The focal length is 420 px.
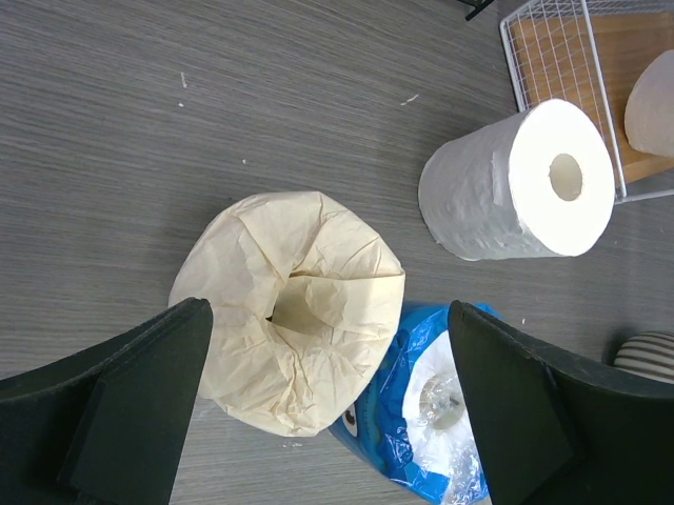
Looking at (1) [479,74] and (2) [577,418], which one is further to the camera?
(1) [479,74]

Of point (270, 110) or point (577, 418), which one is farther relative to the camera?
point (270, 110)

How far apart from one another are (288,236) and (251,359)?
5.5cm

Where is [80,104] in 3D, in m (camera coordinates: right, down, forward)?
(-0.157, -0.092, 0.249)

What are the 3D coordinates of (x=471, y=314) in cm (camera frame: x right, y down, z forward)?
(4.2, 1.9, 13.1)

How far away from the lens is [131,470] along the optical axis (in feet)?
0.281

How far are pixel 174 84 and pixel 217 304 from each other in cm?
17.8

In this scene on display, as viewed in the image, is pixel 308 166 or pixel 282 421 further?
pixel 308 166

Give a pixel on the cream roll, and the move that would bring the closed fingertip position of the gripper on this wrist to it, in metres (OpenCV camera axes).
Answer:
(290,309), offset (-0.020, 0.009, 0.056)

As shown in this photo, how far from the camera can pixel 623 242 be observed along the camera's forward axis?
0.481 metres

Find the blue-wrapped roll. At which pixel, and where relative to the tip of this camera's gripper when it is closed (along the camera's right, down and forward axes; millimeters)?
[442, 411], offset (60, 66, 72)

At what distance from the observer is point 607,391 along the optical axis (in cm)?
7.0

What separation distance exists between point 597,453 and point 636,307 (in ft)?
1.703

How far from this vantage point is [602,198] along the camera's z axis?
30.5cm

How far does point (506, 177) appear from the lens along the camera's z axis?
26.8 centimetres

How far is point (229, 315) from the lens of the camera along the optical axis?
0.168 m

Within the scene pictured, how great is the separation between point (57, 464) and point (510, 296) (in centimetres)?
39.7

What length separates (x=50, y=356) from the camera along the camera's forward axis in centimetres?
23.9

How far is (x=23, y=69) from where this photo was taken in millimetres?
238
